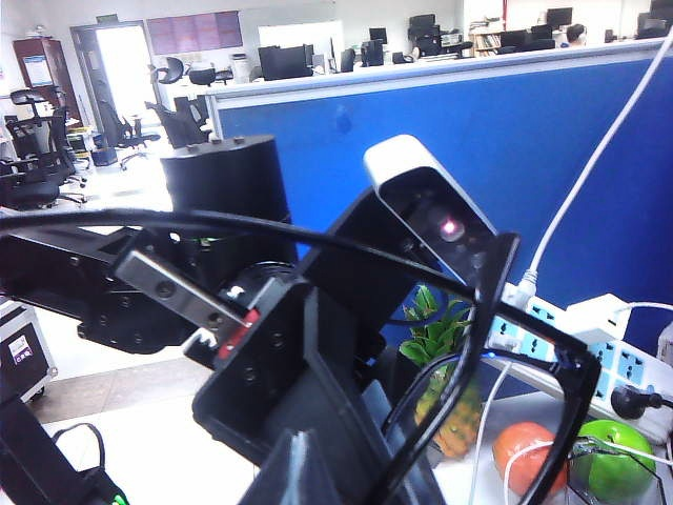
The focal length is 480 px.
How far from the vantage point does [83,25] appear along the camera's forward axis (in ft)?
15.76

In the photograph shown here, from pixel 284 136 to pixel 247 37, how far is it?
5010 millimetres

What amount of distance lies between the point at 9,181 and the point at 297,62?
2.49m

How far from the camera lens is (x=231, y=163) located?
23.1cm

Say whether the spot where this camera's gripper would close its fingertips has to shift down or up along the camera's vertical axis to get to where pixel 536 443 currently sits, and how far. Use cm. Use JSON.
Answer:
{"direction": "down", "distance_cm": 16.9}

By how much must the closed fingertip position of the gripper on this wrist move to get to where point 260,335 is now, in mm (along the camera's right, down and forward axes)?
(-19, -9, 67)

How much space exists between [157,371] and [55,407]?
402mm

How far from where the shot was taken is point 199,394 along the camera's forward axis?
0.16 metres

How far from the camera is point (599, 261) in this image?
62.6 cm

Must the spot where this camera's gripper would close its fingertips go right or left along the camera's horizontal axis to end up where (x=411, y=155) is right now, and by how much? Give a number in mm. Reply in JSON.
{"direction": "right", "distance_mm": 34}

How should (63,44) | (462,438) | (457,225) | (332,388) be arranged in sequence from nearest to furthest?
(332,388), (457,225), (462,438), (63,44)

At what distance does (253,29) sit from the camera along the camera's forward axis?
16.203 feet

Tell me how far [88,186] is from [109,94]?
1.16m

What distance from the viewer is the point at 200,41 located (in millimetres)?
4911

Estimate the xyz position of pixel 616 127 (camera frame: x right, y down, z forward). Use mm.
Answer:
(312, -140, 547)

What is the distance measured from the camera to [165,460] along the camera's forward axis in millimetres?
1663

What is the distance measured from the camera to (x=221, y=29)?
490.5 cm

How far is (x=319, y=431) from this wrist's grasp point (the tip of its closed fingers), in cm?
5.5

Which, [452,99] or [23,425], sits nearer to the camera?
[23,425]

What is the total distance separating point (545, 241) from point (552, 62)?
0.20 meters

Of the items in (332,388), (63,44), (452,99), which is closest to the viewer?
(332,388)

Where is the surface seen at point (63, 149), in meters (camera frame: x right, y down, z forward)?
(-2.544, -0.921, 4.384)

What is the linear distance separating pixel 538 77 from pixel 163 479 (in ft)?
5.37

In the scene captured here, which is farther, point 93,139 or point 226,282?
point 93,139

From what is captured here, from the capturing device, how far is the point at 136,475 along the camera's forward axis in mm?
1613

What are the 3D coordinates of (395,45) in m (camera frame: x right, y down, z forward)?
(0.562, -2.163, 5.064)

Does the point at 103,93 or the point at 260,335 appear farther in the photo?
the point at 103,93
